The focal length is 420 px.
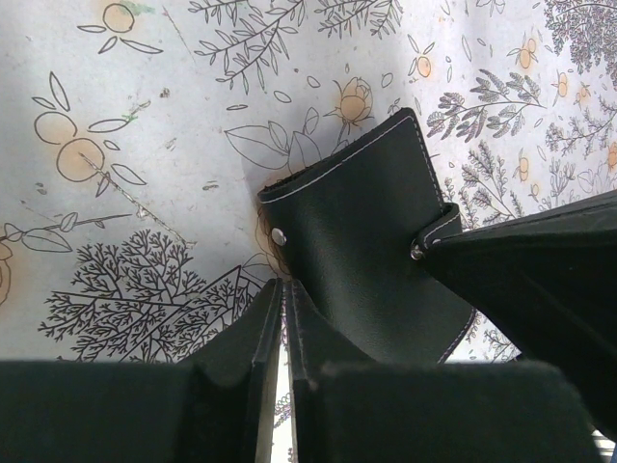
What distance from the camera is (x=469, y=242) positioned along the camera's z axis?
14.1 cm

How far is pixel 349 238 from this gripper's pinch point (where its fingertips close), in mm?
29

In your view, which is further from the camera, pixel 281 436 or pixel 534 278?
pixel 281 436

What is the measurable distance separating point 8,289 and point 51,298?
1.0cm

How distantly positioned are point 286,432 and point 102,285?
0.09m

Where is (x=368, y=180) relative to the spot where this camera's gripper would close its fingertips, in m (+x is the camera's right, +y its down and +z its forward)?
(0.031, -0.039, 0.004)

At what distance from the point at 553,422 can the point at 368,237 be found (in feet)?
0.41

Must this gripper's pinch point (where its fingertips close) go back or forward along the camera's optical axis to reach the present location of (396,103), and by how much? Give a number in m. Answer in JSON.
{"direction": "forward", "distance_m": 0.034}

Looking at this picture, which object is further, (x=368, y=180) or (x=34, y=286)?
(x=368, y=180)

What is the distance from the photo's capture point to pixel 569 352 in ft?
0.40

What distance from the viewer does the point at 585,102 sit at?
0.950ft

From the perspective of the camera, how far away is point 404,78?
18.5 centimetres

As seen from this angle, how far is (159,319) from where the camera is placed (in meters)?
0.13

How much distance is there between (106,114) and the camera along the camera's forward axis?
0.378ft

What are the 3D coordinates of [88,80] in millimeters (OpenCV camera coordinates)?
(-61, -42, 112)

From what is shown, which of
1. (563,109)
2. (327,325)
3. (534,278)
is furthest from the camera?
(563,109)

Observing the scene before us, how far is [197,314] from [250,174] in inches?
2.00

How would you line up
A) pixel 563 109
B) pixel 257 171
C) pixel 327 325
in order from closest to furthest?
1. pixel 327 325
2. pixel 257 171
3. pixel 563 109

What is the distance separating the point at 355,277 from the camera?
0.501 feet

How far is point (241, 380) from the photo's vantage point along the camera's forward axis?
6.6cm

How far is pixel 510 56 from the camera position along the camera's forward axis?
0.23m

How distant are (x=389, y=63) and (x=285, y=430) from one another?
0.16 metres

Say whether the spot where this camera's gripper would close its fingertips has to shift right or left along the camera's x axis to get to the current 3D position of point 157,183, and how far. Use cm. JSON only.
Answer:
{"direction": "left", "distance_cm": 3.7}

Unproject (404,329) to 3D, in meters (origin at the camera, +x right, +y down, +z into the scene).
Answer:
(0.038, 0.039, 0.168)

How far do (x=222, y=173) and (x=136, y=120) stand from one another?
0.101 feet

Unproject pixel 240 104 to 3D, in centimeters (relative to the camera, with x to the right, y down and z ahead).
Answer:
(-2.3, -4.3, 14.0)

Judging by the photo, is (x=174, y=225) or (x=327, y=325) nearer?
(x=327, y=325)
